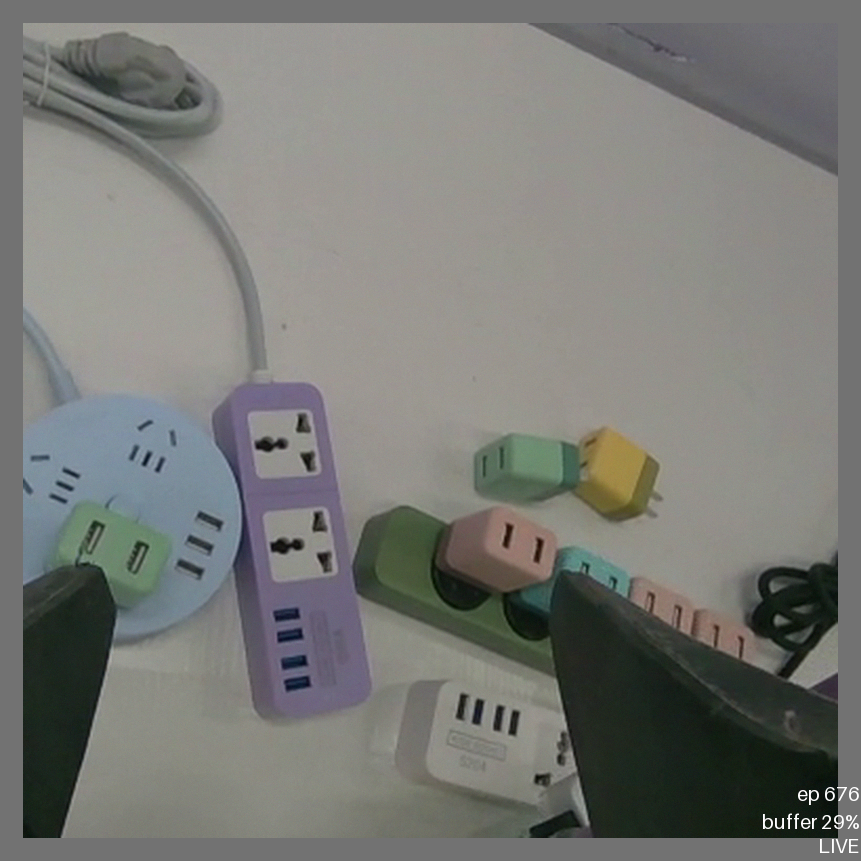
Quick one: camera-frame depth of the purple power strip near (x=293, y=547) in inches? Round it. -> About 15 inches
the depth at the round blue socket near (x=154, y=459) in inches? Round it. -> About 15 inches
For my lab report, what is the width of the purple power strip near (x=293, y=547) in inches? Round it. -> About 2 inches
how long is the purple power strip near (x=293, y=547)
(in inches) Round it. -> About 6 inches
